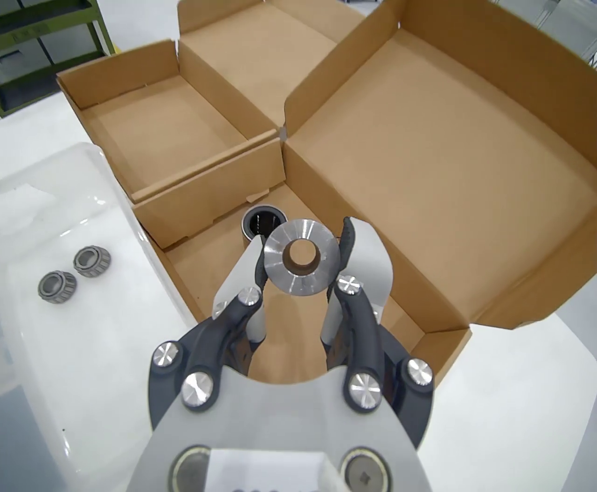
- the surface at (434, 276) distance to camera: 0.232 m.
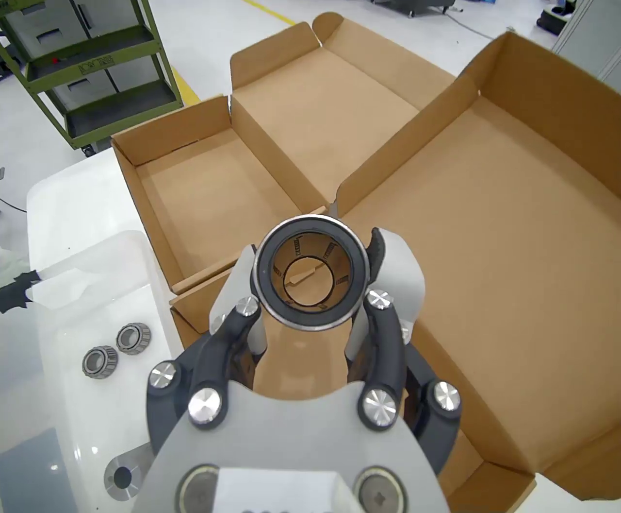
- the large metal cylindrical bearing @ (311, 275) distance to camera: 0.322 m.
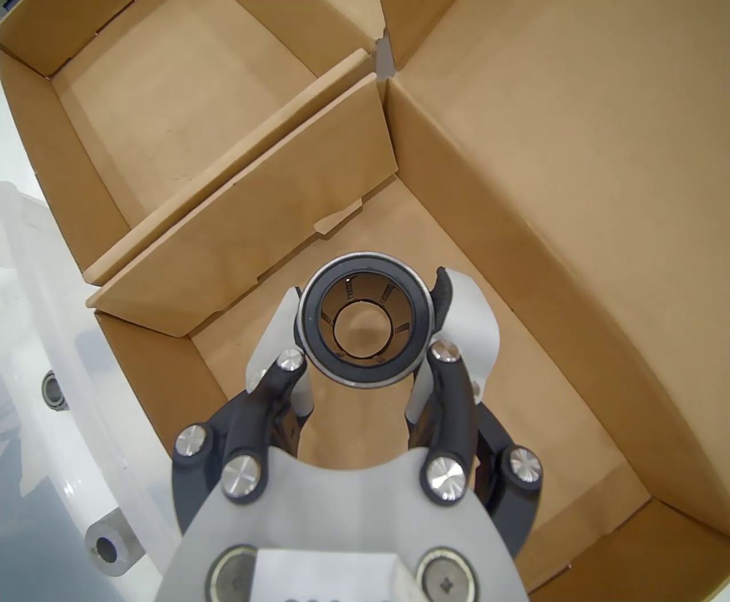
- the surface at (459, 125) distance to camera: 0.125 m.
